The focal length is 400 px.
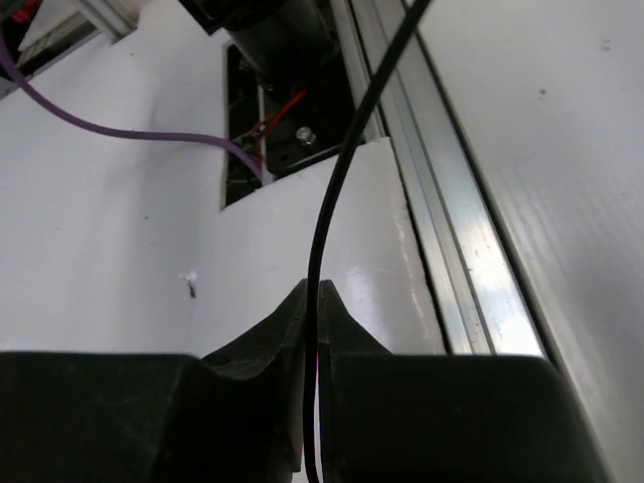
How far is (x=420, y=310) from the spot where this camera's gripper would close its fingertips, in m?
0.061

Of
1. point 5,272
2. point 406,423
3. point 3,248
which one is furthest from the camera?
point 3,248

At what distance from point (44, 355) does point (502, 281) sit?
0.589 ft

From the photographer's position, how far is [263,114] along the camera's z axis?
1.008 feet

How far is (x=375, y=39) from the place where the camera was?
11.93 inches

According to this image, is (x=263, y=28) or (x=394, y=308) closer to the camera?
(x=394, y=308)

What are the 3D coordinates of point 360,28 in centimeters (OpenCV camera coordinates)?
(2.4, -17.1, 31.9)

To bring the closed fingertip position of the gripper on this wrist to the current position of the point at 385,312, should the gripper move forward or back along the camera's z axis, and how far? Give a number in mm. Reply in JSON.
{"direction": "forward", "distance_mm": 41}

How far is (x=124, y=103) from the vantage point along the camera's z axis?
42.8cm

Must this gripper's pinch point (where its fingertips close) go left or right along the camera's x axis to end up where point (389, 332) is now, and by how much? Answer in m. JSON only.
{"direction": "right", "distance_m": 0.033}

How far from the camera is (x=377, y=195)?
0.732 feet

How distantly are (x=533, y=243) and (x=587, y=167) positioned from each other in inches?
1.80

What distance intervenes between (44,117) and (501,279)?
590 millimetres

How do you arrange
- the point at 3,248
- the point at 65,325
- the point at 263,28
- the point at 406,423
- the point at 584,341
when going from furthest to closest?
the point at 3,248 → the point at 65,325 → the point at 263,28 → the point at 584,341 → the point at 406,423

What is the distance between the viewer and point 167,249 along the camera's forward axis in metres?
0.290

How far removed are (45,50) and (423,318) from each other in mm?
788

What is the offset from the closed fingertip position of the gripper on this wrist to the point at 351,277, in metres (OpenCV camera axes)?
(0.017, 0.001, 0.058)

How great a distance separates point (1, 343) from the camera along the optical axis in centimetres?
32.8

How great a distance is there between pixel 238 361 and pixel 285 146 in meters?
0.224

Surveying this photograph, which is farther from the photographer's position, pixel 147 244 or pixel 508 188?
pixel 147 244

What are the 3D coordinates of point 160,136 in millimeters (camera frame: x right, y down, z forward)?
(-153, -92, 352)

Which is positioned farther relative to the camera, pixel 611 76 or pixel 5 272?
pixel 5 272

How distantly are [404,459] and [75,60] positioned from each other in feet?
2.254

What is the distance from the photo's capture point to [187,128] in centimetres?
35.2

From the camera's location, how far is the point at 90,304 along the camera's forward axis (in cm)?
30.1

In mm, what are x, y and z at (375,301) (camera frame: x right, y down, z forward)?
(22, 31, 195)

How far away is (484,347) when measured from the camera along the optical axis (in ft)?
0.560
